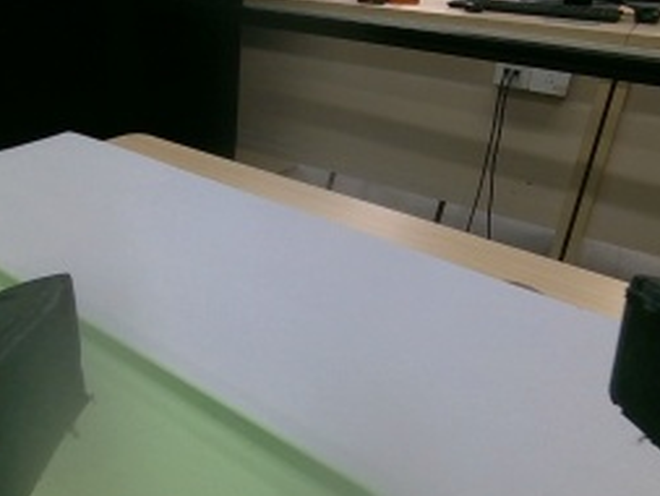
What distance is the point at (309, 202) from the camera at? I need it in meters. about 0.574 m
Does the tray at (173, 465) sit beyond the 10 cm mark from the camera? yes
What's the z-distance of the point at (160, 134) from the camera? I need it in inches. about 49.6 in
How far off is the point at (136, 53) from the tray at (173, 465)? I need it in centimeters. about 106.8 cm
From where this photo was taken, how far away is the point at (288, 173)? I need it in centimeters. about 172.6 cm
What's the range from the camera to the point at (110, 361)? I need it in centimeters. about 30.8 cm
